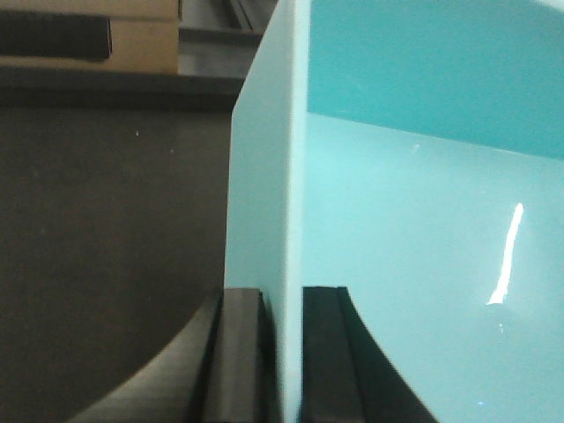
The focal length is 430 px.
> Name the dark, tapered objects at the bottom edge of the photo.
Probably the gripper's fingers
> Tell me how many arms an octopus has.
An octopus has eight arms.
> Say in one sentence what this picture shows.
It shows a close-up of a robot's gripper at the edge of a pale turquoise container, with a dark brown surface beside it.
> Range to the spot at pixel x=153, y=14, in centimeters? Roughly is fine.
73
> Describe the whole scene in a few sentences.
A smooth, light turquoise container fills the right side of the view, with its rim running down the middle and a bright streak of reflected light inside it. To the left is a plain dark brown surface, with a tan and black object at the top edge. Dark gripper fingers reach up from the bottom, on either side of the container's rim.
